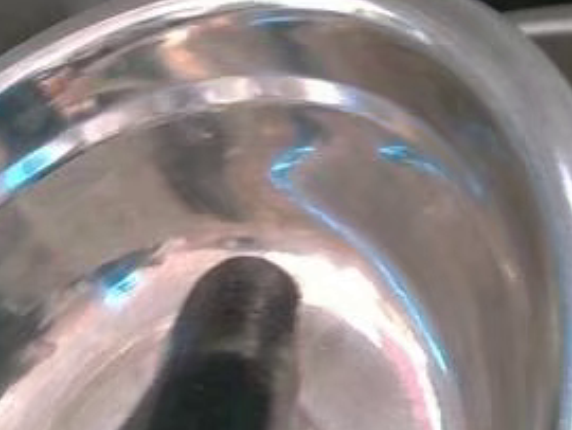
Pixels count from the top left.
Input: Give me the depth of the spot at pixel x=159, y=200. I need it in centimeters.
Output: 15.2 centimeters
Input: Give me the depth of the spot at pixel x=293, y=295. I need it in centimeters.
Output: 9.7 centimeters
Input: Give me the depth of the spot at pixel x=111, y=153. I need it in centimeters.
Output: 15.3 centimeters
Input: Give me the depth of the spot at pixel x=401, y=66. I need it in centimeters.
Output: 11.1 centimeters
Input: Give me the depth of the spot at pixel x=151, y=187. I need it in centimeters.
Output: 15.2 centimeters
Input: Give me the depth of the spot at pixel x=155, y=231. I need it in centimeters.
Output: 15.3 centimeters
